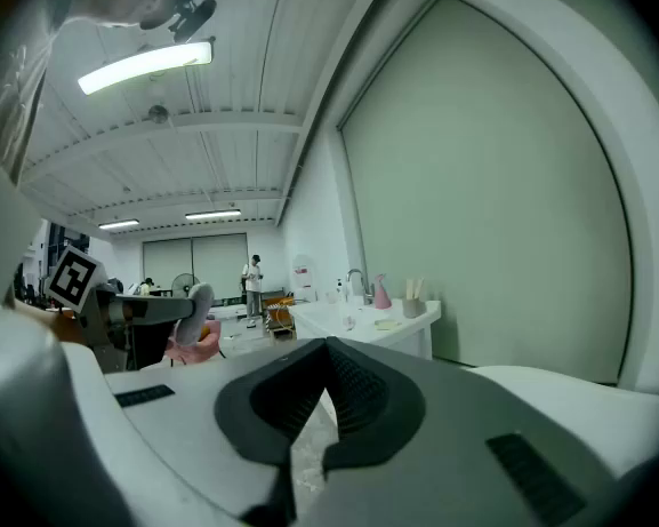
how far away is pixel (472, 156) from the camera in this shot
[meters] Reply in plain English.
Pixel (472, 156) has a depth from the camera of 0.594 meters.

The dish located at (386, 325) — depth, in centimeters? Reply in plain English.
Seen from the camera, the dish located at (386, 325) lies at a depth of 72.5 centimeters.

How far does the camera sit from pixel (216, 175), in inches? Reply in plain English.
The camera is separated from pixel (216, 175) by 102.3 inches.

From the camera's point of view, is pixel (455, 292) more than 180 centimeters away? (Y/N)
N.

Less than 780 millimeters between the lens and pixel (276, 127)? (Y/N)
N.

